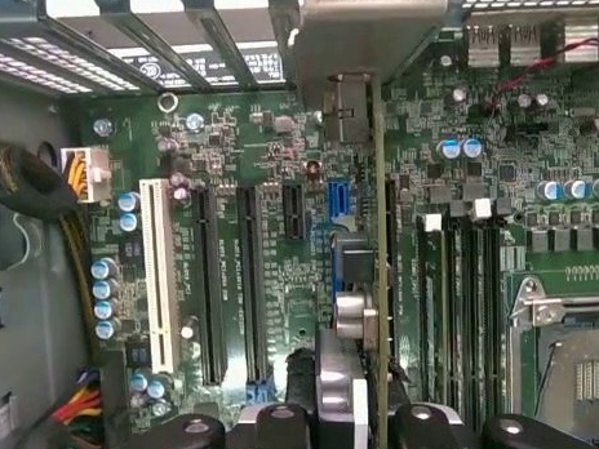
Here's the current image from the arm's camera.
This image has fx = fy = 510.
From the viewpoint of this photo, the motherboard seen at x=278, y=145 is 0.230 m away.
Looking at pixel x=50, y=434 and pixel x=553, y=263, what sits nearer the lens is pixel x=50, y=434.
For pixel x=63, y=314 versus pixel x=66, y=201, the deeper object is pixel x=63, y=314.
A straight line from pixel x=63, y=314 to the motherboard seen at x=278, y=145 would be 0.119 m long.
The distance from the camera to pixel x=439, y=412 is 0.108 m.
Pixel x=576, y=266 is at a depth of 0.231 m.
The distance between the camera and pixel x=526, y=269 comes out to 0.232 m.
